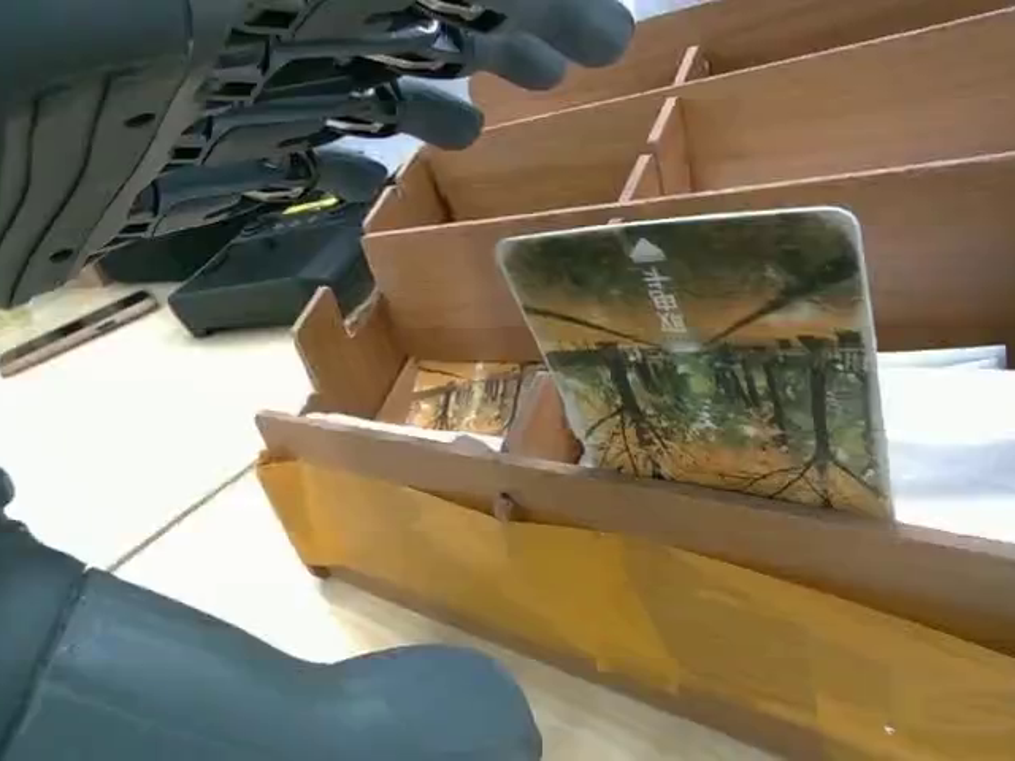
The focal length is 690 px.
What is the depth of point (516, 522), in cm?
16.1
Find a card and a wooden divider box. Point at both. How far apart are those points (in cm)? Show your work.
Card: at (704, 357), depth ≈ 10.7 cm
Wooden divider box: at (676, 627), depth ≈ 14.7 cm
Difference across the image ≈ 5.7 cm
Depth difference = 14.7 - 10.7 = 4.0 cm
Total distance = √(difference across the image² + depth difference²) = √(5.7² + 4.0²) = 7.0 cm
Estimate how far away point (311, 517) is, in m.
0.226
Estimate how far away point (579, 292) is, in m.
0.111
